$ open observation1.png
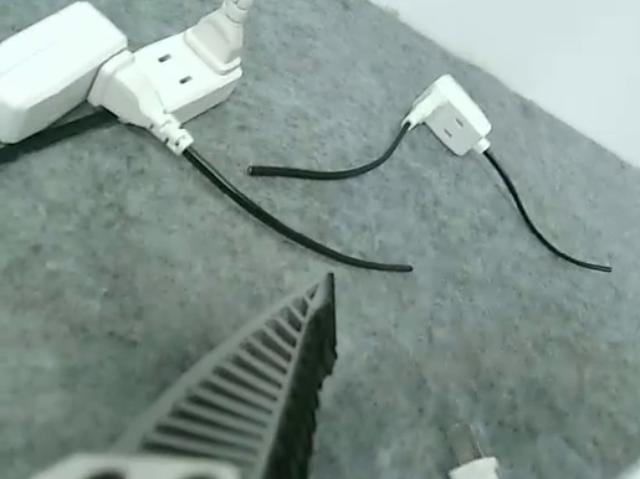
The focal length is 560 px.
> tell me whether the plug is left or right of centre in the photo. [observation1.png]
right
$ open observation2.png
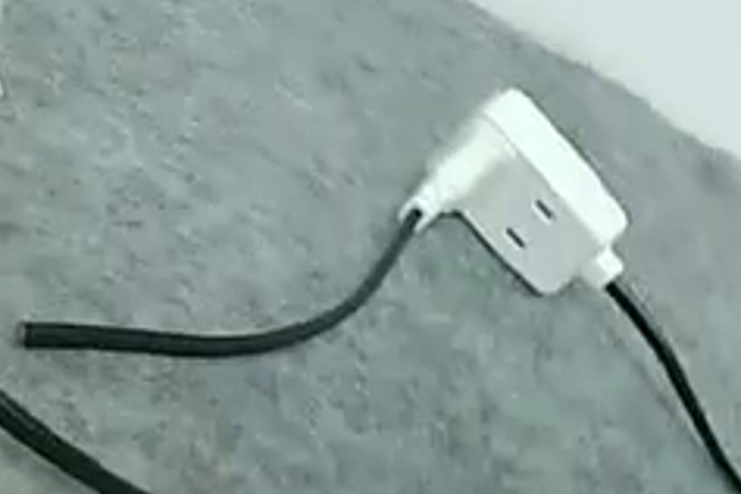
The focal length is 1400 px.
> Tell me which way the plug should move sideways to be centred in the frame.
left
